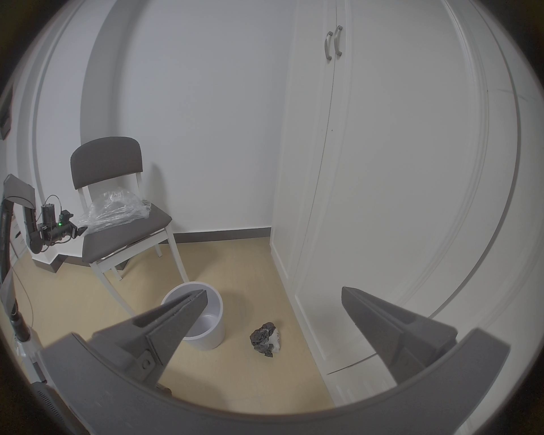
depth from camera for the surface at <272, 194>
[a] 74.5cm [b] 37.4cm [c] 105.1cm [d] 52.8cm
c

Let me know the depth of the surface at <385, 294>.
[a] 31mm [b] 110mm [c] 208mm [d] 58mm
c

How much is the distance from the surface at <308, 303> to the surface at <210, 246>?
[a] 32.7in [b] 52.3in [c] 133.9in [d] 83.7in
a

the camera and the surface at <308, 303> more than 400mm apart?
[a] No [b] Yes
b

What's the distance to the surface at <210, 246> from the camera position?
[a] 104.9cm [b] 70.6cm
a

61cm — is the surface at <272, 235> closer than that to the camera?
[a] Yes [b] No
b

